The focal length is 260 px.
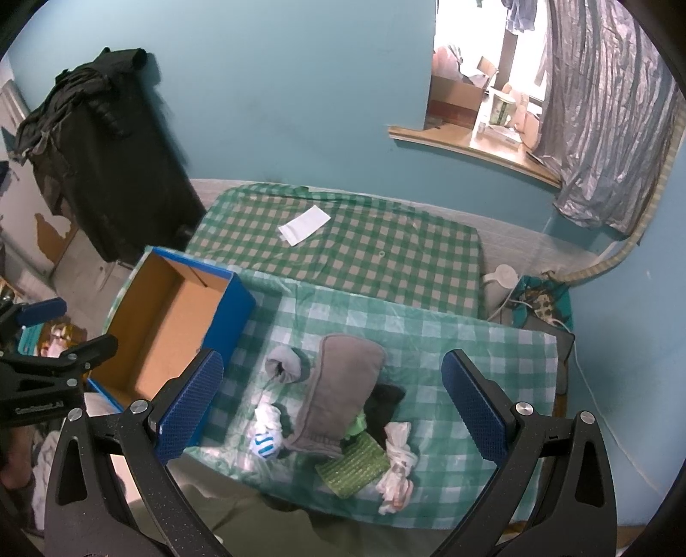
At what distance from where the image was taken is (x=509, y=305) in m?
1.122

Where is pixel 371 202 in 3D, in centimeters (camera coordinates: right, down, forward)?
(15.5, -29.7, 101.8)

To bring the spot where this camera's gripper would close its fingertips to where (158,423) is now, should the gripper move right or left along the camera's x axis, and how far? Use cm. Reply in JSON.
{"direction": "left", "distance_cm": 5.3}

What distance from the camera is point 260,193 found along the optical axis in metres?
1.095

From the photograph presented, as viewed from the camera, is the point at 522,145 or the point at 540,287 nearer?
the point at 522,145

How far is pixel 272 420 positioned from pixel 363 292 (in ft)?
1.835

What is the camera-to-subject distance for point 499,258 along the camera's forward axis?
1.048 metres

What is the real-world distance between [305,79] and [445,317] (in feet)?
2.505

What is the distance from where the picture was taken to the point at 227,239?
3.397ft

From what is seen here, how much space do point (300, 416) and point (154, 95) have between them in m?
1.270

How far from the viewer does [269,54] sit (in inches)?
22.53

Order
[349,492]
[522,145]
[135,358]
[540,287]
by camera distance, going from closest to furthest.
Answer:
[349,492]
[135,358]
[522,145]
[540,287]

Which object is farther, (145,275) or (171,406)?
(145,275)

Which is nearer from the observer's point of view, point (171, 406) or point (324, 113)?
point (171, 406)

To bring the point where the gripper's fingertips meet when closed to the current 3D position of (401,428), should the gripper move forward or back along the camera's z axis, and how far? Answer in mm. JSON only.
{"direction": "forward", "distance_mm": 197}

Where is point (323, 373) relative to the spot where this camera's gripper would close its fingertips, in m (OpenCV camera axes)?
(-0.015, 0.113, 0.263)

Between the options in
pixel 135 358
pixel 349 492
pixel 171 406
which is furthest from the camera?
pixel 135 358

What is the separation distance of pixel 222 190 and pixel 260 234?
1.357 ft

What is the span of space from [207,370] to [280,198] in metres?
1.082

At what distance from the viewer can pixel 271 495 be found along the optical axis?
1.021 feet

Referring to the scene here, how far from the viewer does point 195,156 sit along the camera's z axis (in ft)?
3.406

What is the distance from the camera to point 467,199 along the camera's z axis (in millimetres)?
870

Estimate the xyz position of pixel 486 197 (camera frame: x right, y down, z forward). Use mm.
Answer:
(571, -296, 826)

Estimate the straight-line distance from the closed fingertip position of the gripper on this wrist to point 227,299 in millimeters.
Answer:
310

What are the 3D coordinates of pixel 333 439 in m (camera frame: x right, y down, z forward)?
(0.002, 0.224, 0.317)

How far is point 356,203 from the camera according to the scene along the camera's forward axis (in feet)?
3.376

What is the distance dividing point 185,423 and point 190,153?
1.304 metres
